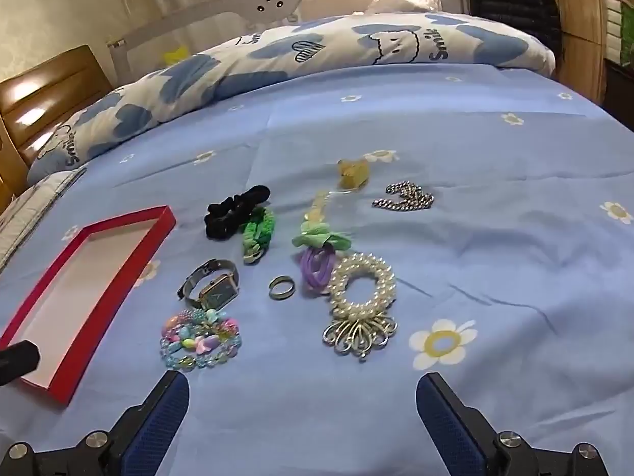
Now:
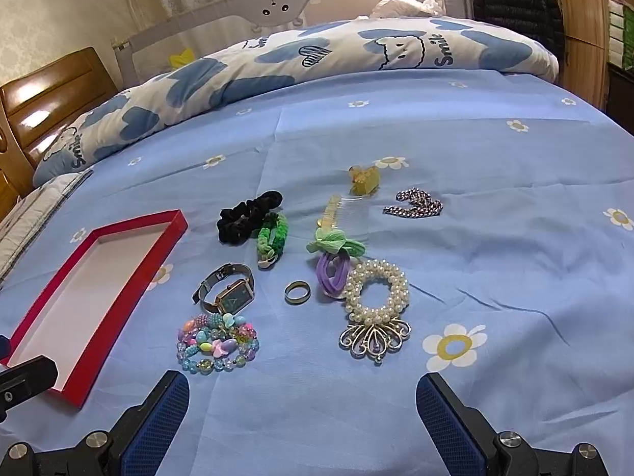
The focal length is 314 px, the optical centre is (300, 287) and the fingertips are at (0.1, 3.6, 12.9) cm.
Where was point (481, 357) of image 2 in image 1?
[469, 354]
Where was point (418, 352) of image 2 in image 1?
[404, 349]
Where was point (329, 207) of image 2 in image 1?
[317, 201]
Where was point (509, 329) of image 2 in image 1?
[500, 325]
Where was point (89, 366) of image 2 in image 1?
[76, 362]
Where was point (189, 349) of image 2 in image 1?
[172, 346]
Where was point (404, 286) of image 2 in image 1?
[391, 281]
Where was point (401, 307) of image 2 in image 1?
[387, 302]
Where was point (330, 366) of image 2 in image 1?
[314, 363]
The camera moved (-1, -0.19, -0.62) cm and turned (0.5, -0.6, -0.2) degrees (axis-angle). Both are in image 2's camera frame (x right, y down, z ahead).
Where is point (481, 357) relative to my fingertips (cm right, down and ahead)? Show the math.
In image 1: (469, 354)
Lens distortion: too large to triangulate
Depth by eye ≈ 17.7 cm
Right of the camera ≈ 11.8 cm
Down from the camera ≈ 4.6 cm
Offset = (right, down, depth) - fingertips = (11.8, 4.6, 17.7) - (0.1, 3.6, 12.9) = (11.7, 1.0, 4.8) cm
Would the fingertips close on that exact spot? no
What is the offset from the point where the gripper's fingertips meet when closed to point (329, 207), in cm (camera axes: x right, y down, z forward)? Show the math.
In image 1: (317, 201)
Lens distortion: small
Corrected for the turn = (317, 201) rotated by (-0.5, 0.6, 0.2) degrees = (321, 204)
Parallax in x = 321 - 329 = -8 px, too small to triangulate
Depth by eye ≈ 35.1 cm
Right of the camera ≈ 3.4 cm
Down from the camera ≈ -9.2 cm
Offset = (right, down, depth) - fingertips = (3.4, -9.2, 35.1) - (0.1, 3.6, 12.9) = (3.3, -12.8, 22.2) cm
Would the fingertips close on that exact spot? no
